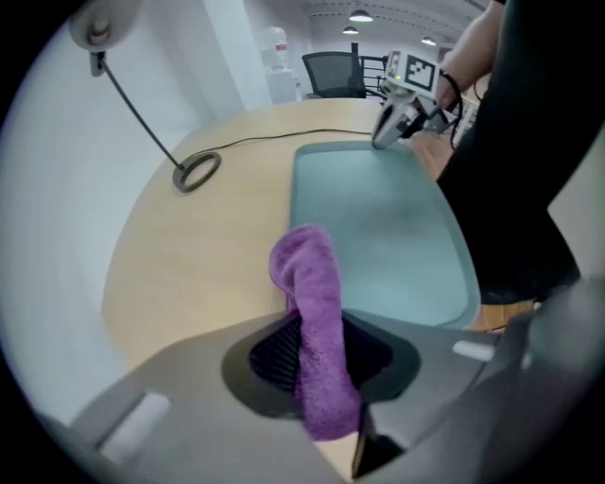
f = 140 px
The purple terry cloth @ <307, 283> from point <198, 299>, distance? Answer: 18.0 cm
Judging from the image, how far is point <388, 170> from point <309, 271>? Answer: 23.1 cm
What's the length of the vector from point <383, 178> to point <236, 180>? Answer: 27.4 cm
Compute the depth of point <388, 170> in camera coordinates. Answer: 21.3 cm
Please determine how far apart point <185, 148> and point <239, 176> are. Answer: 47.3 cm
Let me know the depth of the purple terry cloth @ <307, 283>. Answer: 9.9 cm
